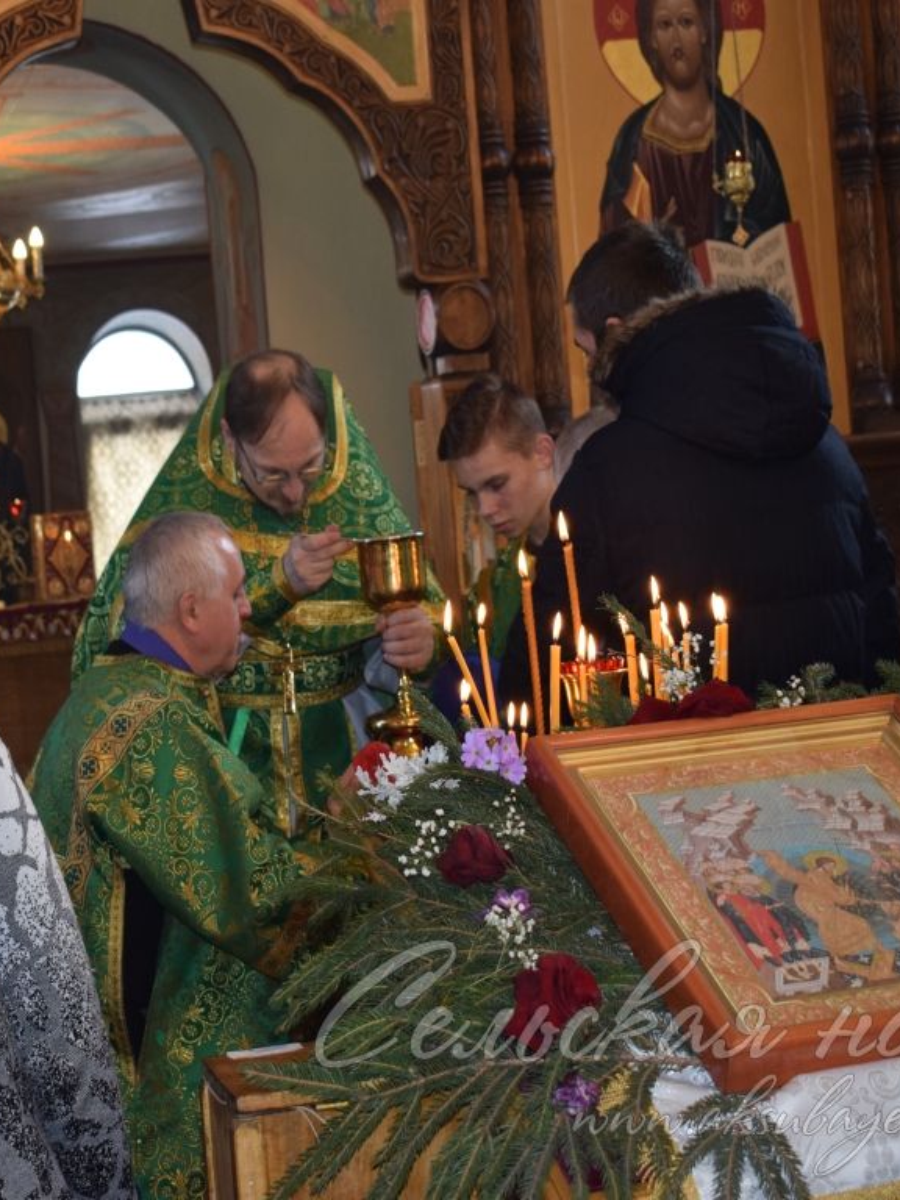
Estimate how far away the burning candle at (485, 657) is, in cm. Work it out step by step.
Edge pixels: (479, 602), (493, 727)
True size ≈ 13.8 cm
Size in the image = √((493 − 479)² + (727 − 602)²) = 126 px
Focal length ≈ 2020 px
Distance = focal length × true size ÷ size in the image = 2020 × 13.8 ÷ 126 = 221.2 cm
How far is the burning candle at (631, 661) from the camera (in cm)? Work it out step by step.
Edge pixels: (625, 615), (636, 707)
True size ≈ 10.4 cm
Size in the image = √((636 − 625)² + (707 − 615)²) = 93 px
Distance = focal length × true size ÷ size in the image = 2020 × 10.4 ÷ 93 = 225.9 cm
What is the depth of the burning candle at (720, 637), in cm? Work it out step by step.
Edge pixels: (719, 593), (721, 682)
True size ≈ 9.6 cm
Size in the image = √((721 − 719)² + (682 − 593)²) = 89 px
Distance = focal length × true size ÷ size in the image = 2020 × 9.6 ÷ 89 = 217.9 cm
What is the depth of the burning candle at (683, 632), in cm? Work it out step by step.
Edge pixels: (682, 601), (687, 672)
True size ≈ 7.9 cm
Size in the image = √((687 − 682)² + (672 − 601)²) = 71 px
Distance = focal length × true size ÷ size in the image = 2020 × 7.9 ÷ 71 = 224.8 cm
